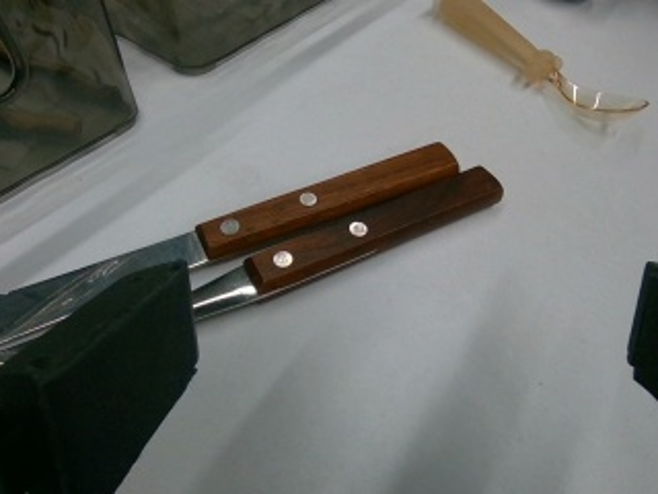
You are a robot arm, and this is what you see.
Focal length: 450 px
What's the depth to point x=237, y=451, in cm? 11.4 cm.
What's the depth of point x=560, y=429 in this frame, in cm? 12.0 cm.
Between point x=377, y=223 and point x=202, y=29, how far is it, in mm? 116 mm.
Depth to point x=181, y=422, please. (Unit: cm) 11.7 cm.
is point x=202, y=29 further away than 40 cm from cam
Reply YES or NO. NO.
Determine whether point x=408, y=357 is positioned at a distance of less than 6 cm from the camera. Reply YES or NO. NO.
